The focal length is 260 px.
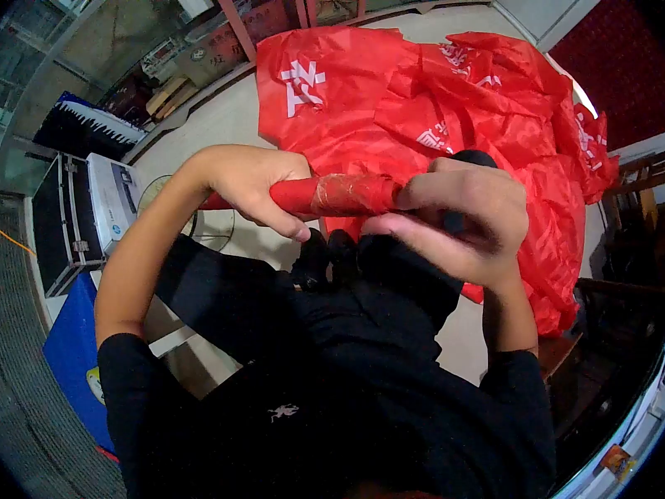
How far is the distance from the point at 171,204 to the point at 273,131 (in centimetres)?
91.7

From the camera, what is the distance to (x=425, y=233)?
0.141 metres

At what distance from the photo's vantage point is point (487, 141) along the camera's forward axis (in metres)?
0.702

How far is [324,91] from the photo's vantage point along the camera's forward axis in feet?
3.172

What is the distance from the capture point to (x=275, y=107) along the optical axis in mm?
1008

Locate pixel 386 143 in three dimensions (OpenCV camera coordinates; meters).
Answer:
(0.202, -0.390, 0.872)

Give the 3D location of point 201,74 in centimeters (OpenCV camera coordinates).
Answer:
(-58.0, -78.2, 83.4)

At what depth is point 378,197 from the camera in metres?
0.136

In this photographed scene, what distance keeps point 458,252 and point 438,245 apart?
0.047 feet

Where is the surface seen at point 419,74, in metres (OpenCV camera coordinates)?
(0.354, -0.689, 0.801)

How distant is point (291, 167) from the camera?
20.5 cm

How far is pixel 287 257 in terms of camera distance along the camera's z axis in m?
1.020

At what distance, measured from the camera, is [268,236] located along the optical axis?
930mm

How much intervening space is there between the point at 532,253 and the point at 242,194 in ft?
3.215

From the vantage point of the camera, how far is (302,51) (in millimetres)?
893
